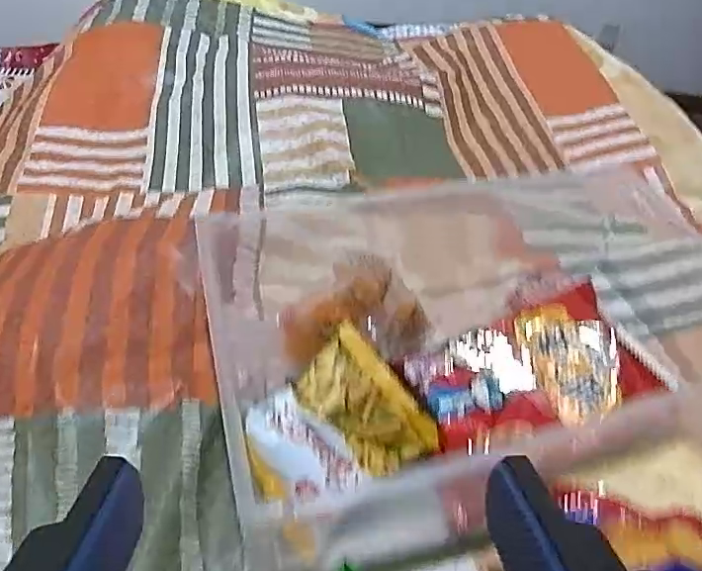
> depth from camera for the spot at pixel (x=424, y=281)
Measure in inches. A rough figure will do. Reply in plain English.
Looks like 14 inches.
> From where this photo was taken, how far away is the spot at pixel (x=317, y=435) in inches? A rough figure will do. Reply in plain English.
Its depth is about 9 inches.
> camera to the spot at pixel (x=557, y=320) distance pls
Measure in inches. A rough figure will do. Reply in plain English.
Somewhere near 11 inches.
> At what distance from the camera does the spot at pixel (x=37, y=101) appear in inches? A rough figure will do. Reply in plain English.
Roughly 22 inches.
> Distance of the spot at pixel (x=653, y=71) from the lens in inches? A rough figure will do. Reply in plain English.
It's 73 inches away.
